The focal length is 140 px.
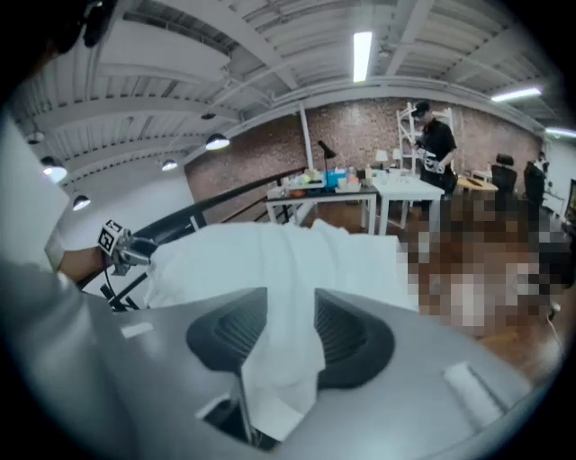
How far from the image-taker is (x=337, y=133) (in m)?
2.661

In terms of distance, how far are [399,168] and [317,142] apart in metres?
1.960

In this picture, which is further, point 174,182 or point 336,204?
point 174,182

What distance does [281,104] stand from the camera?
266.3 cm

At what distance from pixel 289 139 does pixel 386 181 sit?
2.760 meters

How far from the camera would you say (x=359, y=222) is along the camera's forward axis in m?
2.116

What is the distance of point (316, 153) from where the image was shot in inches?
119.65

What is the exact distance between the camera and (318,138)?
287.5 cm

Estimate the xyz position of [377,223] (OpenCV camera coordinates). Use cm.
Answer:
(143.3, 0.8, 199.3)

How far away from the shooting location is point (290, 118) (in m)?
2.852

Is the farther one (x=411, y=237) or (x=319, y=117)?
(x=319, y=117)

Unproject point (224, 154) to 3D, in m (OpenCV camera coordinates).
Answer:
(-2.183, -2.285, 3.929)

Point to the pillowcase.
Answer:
(279, 261)

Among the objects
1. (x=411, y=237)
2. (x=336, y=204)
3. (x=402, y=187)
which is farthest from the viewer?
(x=336, y=204)

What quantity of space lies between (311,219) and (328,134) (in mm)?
2055

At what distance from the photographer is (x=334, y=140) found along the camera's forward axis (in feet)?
9.066

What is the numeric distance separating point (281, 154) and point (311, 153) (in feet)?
2.707

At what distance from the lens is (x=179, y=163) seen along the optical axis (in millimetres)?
4488
